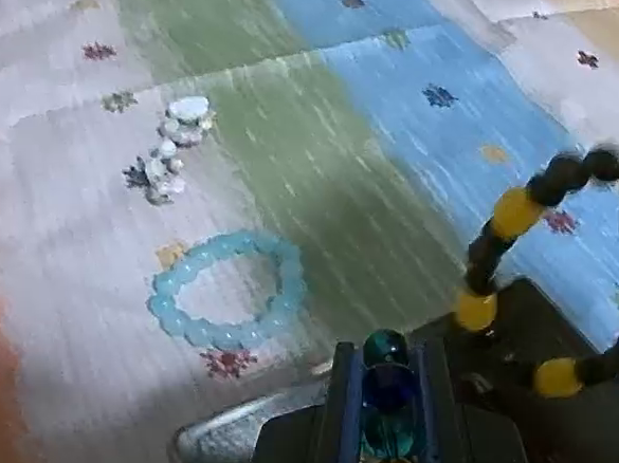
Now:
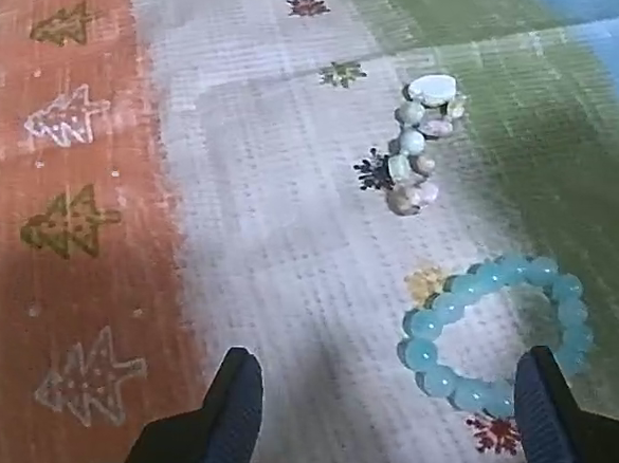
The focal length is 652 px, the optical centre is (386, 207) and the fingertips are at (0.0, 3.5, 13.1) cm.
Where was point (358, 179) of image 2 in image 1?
[125, 181]
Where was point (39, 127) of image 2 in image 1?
out of view
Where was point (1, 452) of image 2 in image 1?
out of view
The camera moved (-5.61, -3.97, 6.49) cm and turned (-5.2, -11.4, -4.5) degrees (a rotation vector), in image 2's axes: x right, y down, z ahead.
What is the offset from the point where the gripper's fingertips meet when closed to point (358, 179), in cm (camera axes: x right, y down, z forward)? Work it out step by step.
Match in image 1: (125, 181)
Lens distortion: too large to triangulate
Depth ≈ 27.3 cm
Right of the camera = (x − centre x) × depth / focal length = (358 − 386) × 27.3 / 652 = -1.2 cm
Down from the camera = (y − centre y) × depth / focal length = (179 − 207) × 27.3 / 652 = -1.2 cm
Offset = (right, down, depth) − fingertips = (-1.2, -1.2, 27.3) − (0.0, 3.5, 13.1) = (-1.2, -4.7, 14.2) cm
Is that point where the fingertips would close? no
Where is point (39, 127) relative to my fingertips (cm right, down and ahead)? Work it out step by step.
Match in image 1: out of view, so can't triangulate
Depth ≈ 27.5 cm
Right of the camera ≈ -16.4 cm
Down from the camera ≈ -3.8 cm
Offset = (right, down, depth) − fingertips = (-16.4, -3.8, 27.5) − (0.0, 3.5, 13.1) = (-16.4, -7.3, 14.4) cm
Is that point where the fingertips would close? no
